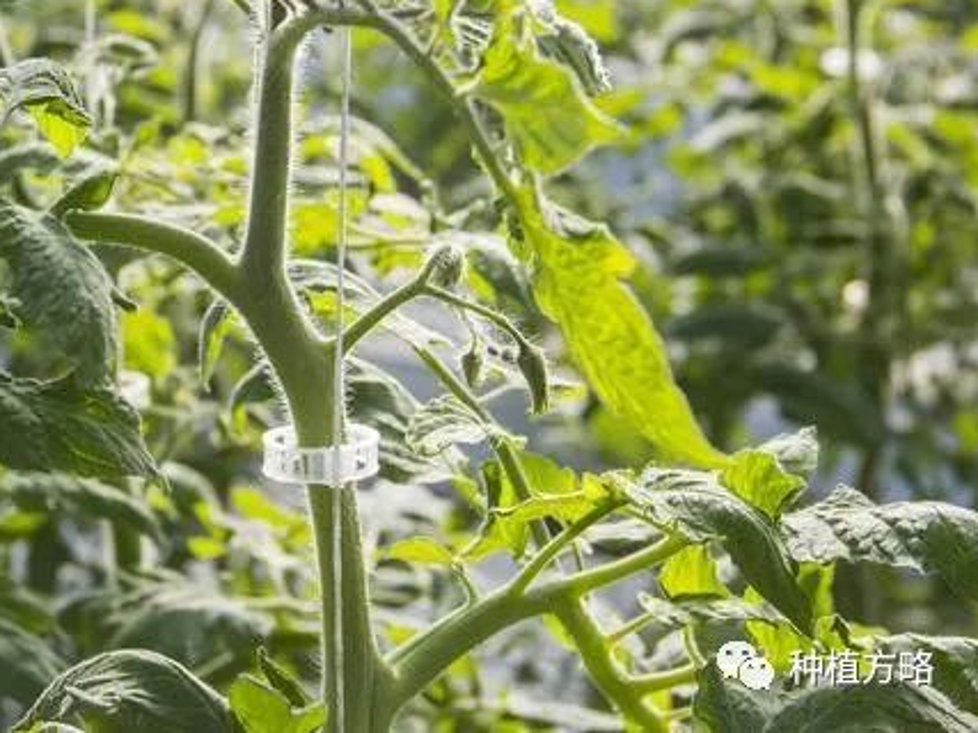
Tell me the distance from the viewpoint to pixel [21, 420].
1. 0.203 m 2. 0.362 m 3. 0.643 m 4. 1.144 m
3. 0.643 m
does the white plastic clip at [321, 459] sit further than 1 m away from the lens
1. Yes 2. No
2. No
From this vantage point, how far off is the green leaf at [610, 328]?
1. 0.599 m 2. 0.358 m 3. 1.003 m 4. 1.680 m
1. 0.599 m
